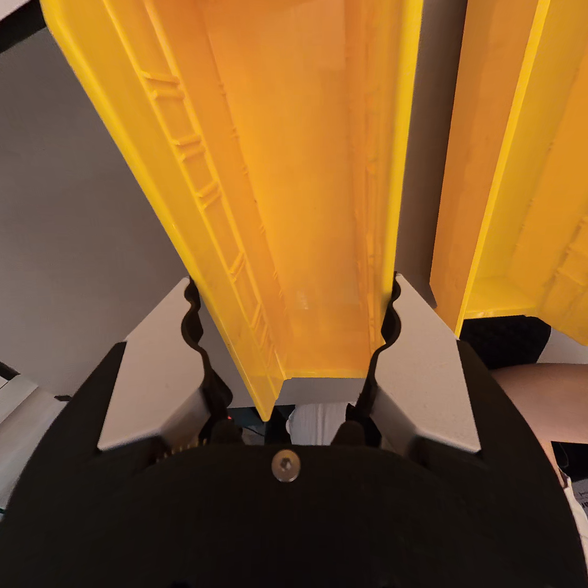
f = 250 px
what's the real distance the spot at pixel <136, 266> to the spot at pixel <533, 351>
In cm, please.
Roughly 53.4 cm.
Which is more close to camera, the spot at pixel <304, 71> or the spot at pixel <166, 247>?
The spot at pixel <304, 71>.
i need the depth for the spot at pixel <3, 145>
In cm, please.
Roughly 24.6 cm.
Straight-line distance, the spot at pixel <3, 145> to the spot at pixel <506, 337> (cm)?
Roughly 60.0 cm.
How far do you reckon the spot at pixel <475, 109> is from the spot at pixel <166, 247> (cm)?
Roughly 31.4 cm.
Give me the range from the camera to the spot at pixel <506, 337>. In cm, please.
Roughly 31.3 cm.
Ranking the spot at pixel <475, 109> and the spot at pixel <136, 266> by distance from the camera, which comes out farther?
The spot at pixel <136, 266>.
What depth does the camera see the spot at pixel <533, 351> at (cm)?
Roughly 32.2 cm.
